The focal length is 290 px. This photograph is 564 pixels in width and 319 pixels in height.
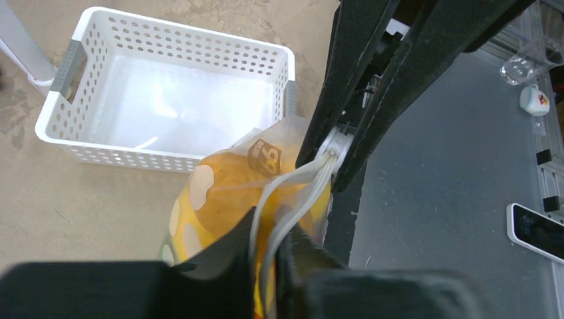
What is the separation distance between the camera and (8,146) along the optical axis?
368 millimetres

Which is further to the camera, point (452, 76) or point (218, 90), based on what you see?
point (452, 76)

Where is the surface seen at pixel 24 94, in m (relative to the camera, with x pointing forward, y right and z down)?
(0.398, -0.369, -0.095)

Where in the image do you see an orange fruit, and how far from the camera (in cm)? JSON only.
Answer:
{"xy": [219, 193], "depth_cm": 15.5}

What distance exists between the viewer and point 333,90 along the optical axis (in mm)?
89

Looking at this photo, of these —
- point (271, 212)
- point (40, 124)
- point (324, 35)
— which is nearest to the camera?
point (271, 212)

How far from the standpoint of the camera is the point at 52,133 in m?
0.321

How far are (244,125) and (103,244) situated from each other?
25.7cm

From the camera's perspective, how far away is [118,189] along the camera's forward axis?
1.259 ft

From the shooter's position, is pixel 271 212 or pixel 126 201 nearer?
pixel 271 212

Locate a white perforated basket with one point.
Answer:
(80, 143)

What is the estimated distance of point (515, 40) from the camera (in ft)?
2.618

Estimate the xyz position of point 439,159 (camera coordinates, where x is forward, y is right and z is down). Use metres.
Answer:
(0.551, 0.296, -0.004)

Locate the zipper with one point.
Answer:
(303, 213)

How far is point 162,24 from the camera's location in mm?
408

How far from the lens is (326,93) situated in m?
0.090

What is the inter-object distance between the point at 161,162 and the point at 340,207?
270mm

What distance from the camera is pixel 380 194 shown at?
19.09 inches

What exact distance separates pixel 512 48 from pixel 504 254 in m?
0.593
